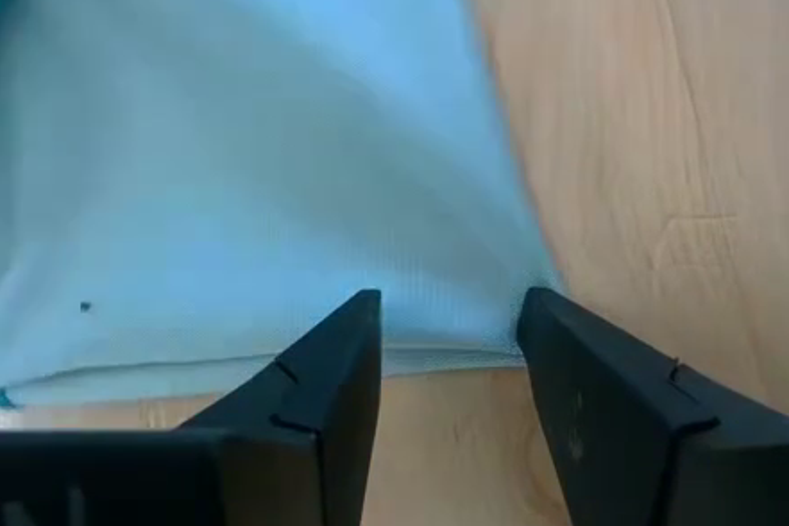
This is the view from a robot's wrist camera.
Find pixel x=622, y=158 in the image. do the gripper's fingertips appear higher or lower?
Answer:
Lower
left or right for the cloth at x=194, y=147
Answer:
Left
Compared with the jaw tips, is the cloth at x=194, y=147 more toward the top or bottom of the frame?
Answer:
Top
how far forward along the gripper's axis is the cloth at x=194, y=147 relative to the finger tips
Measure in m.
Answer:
0.042 m
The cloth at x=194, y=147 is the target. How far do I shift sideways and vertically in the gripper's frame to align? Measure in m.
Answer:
Left 0.061 m / up 0.025 m
